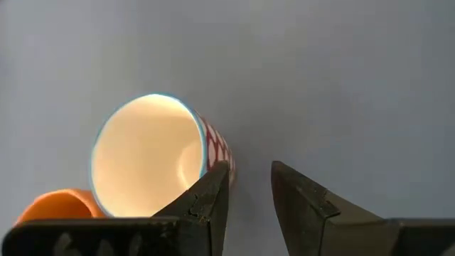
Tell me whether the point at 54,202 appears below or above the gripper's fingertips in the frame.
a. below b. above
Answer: a
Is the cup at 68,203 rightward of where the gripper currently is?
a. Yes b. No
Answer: b
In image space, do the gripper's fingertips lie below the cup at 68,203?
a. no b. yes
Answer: a
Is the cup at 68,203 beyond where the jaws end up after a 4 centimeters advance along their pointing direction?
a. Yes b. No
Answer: a
